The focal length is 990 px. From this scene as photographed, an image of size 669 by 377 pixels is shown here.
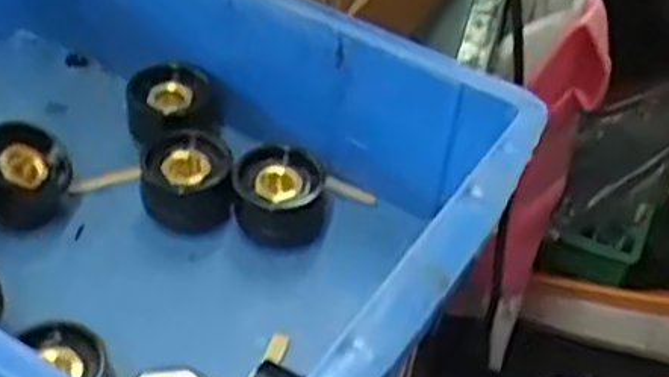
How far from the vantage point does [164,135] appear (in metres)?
0.438

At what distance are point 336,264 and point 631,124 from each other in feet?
2.979

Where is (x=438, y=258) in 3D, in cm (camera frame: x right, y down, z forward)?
(3.3, 2.2, 31.5)

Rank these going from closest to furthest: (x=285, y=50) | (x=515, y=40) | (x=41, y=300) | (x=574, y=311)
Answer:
1. (x=41, y=300)
2. (x=285, y=50)
3. (x=515, y=40)
4. (x=574, y=311)

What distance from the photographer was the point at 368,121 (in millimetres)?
423

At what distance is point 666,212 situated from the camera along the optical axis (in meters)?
1.374

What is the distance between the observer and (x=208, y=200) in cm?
41.1

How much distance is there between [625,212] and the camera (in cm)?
127.1

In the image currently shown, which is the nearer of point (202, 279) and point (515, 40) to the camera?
point (202, 279)

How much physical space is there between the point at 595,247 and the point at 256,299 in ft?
3.061

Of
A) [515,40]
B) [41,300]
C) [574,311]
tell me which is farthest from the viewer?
[574,311]

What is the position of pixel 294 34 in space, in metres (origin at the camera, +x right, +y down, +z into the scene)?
(-0.017, -0.064, 0.415)

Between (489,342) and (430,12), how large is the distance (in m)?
0.277

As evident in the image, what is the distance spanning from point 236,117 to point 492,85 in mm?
137

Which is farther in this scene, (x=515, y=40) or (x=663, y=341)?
(x=663, y=341)

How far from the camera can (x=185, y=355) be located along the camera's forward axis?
37.5 centimetres

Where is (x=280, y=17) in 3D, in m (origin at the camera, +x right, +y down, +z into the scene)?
(-0.022, -0.071, 0.416)

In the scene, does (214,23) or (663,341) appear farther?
(663,341)

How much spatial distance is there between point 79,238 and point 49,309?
0.135 feet

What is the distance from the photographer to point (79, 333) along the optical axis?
0.345 meters

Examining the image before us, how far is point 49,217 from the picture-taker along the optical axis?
41.6cm

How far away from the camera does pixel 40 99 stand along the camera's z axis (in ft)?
1.572

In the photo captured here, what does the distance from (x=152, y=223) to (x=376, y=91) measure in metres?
0.108
